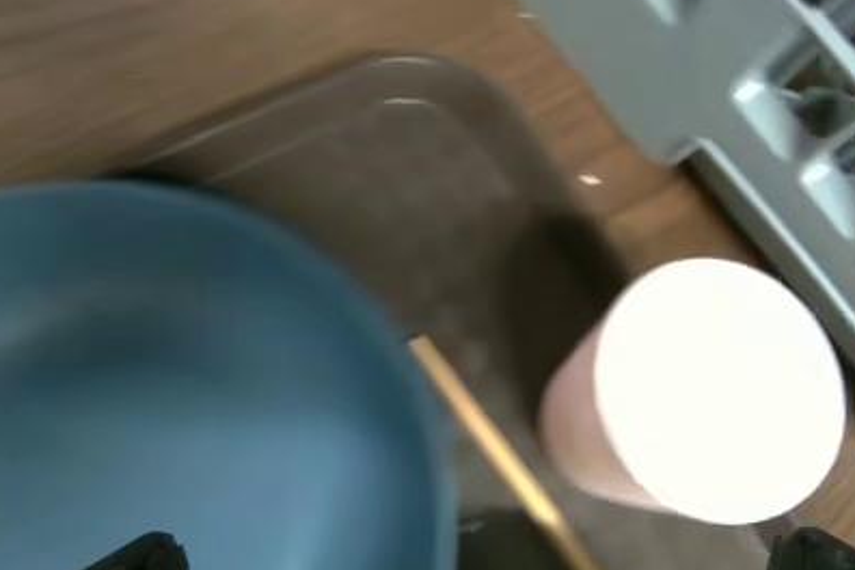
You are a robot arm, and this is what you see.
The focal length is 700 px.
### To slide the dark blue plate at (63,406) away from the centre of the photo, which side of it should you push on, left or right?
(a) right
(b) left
(a) right

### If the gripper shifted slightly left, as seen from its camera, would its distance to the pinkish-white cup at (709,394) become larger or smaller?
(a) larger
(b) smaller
(a) larger

